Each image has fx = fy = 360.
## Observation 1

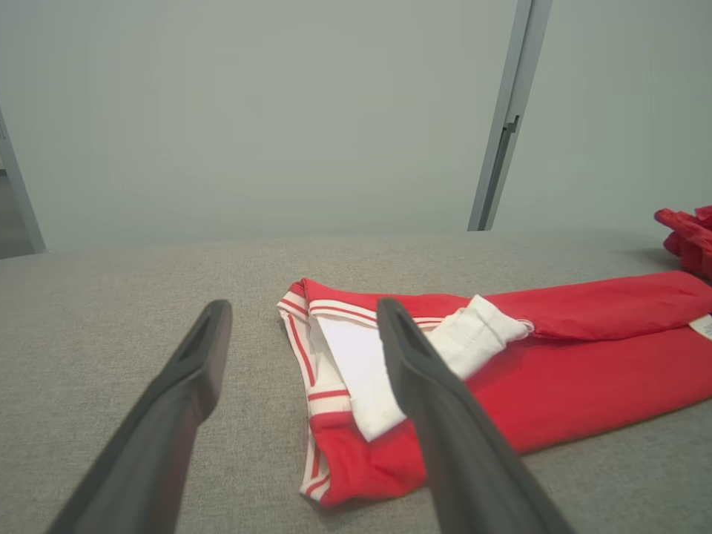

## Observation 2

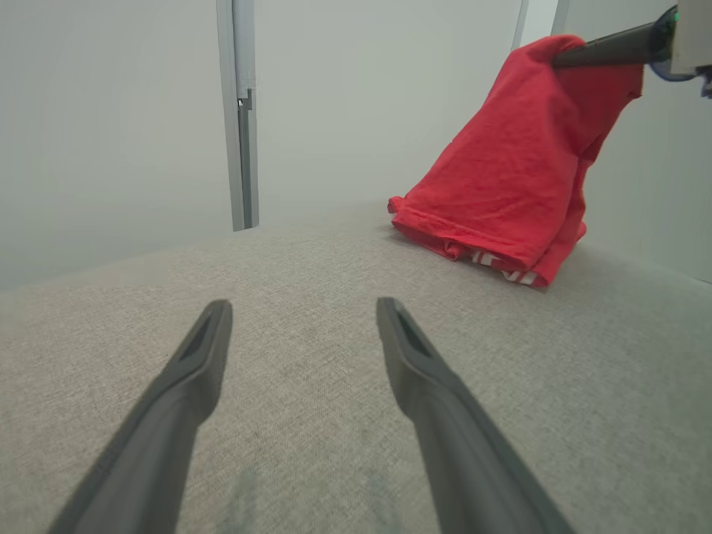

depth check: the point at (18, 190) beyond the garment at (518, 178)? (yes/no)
Yes.
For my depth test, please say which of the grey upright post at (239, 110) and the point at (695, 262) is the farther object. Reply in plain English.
The point at (695, 262) is deeper.
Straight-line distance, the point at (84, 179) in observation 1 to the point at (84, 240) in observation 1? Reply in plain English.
roughly 12.8cm
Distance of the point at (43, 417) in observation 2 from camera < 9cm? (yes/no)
No.
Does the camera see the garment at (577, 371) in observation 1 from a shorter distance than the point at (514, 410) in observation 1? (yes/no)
No.
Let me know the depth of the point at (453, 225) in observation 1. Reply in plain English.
About 88.4cm.
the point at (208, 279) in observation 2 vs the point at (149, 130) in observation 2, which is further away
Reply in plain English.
The point at (149, 130) in observation 2 sits farther back.
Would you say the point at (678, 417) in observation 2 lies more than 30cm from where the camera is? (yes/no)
No.
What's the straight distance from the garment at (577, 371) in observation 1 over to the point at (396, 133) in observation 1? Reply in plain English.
Best guess: 60.3cm.
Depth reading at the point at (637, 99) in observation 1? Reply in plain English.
Roughly 87.3cm.
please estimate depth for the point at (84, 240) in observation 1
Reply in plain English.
It's roughly 68.1cm from the lens.
